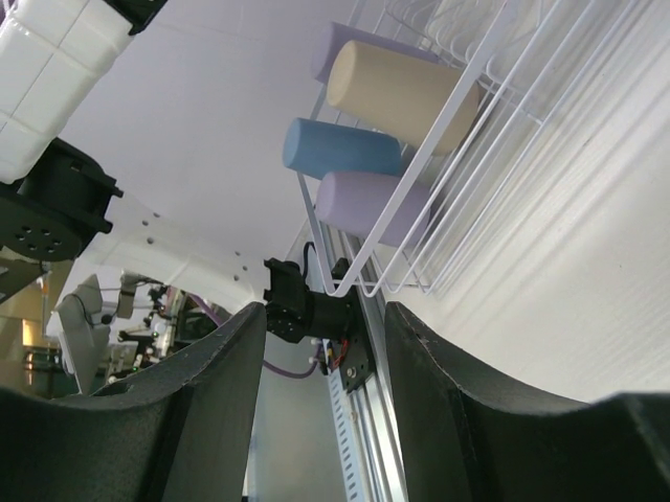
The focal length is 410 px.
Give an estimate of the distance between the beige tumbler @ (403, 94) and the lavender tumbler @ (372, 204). They're about 10.7 cm apart.
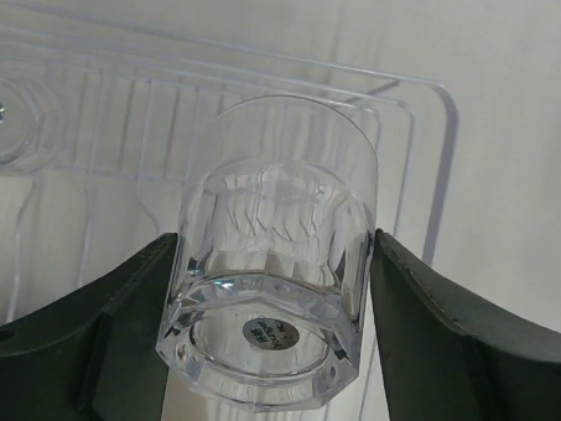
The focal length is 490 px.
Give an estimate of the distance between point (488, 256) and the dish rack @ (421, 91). They're about 15.3 cm apart.
